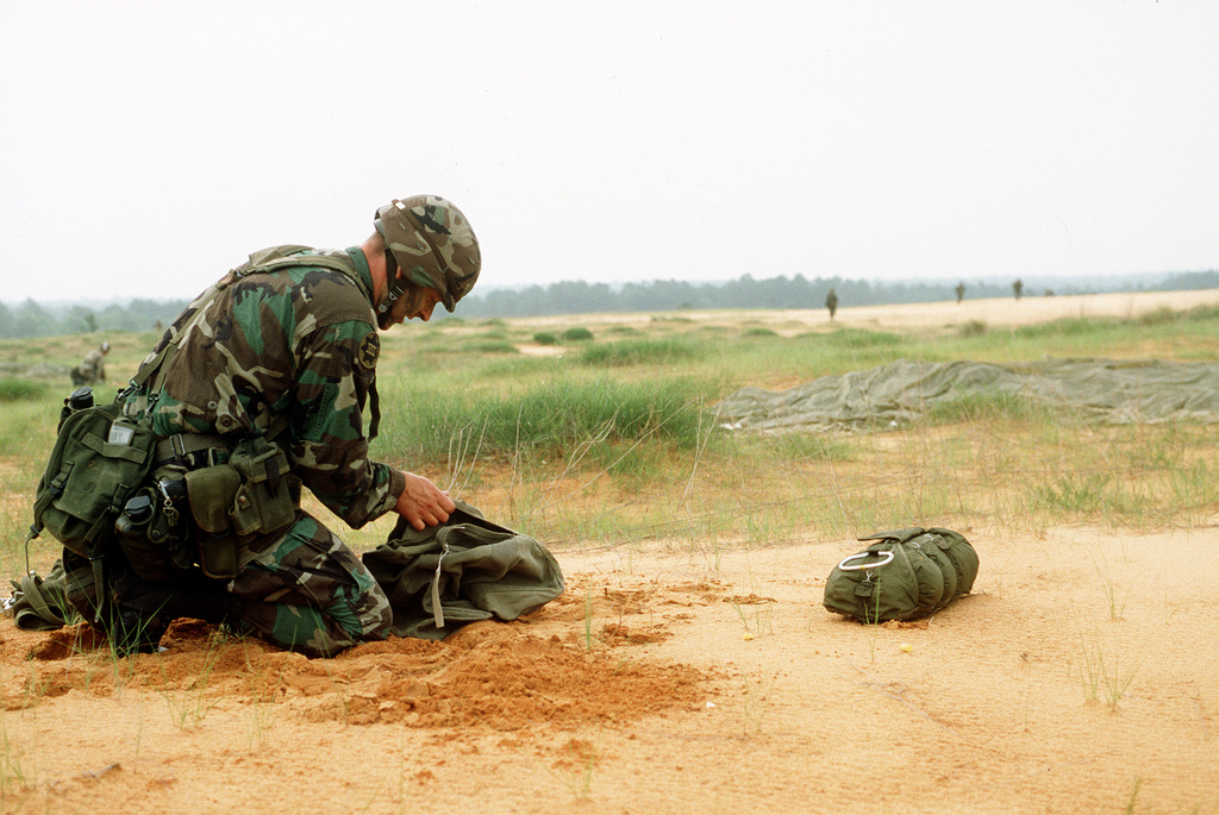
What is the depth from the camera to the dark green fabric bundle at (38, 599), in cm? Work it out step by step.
Opposite edges: (7, 609), (66, 583)
Actual span parallel to the image plane ≈ 21.3 cm
Apparent span = √((66 − 7)² + (609 − 583)²) = 64 px
Focal length ≈ 940 px
Distance = focal length × actual span ÷ apparent span = 940 × 21.3 ÷ 64 = 312.8 cm
